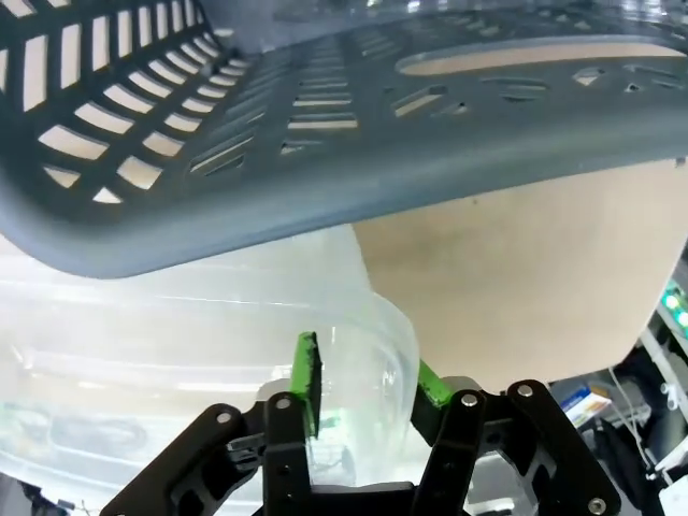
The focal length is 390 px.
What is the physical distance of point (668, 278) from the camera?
0.752 ft

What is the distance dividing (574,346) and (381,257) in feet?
0.61

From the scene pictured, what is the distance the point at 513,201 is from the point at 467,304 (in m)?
0.07

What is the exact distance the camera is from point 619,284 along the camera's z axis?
8.98 inches

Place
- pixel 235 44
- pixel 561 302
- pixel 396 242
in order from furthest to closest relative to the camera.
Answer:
pixel 561 302, pixel 396 242, pixel 235 44

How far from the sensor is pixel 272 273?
0.679ft

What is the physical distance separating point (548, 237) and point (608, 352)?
0.543 feet

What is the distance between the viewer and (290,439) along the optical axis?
0.309 ft

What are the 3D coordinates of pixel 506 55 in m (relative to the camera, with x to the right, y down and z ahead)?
(0.069, -0.090, 0.140)

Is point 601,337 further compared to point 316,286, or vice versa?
point 601,337

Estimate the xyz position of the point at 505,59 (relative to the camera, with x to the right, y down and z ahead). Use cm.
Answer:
(6.9, -8.8, 14.1)

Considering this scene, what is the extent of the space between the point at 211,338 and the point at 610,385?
1.58m

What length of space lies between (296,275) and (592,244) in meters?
0.18

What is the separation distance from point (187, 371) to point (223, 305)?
0.07 metres

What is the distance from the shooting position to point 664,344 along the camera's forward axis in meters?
1.39

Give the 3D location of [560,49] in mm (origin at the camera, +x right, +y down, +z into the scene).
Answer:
(96, -96, 136)

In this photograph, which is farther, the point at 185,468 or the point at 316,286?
the point at 316,286

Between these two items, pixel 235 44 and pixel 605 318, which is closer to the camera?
pixel 235 44

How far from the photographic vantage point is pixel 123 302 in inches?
8.52

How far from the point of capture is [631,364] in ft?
5.25

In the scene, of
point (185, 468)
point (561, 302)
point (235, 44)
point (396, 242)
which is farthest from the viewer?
point (561, 302)

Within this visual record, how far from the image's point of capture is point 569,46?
5.32 inches

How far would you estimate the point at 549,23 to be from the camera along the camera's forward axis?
13.2cm
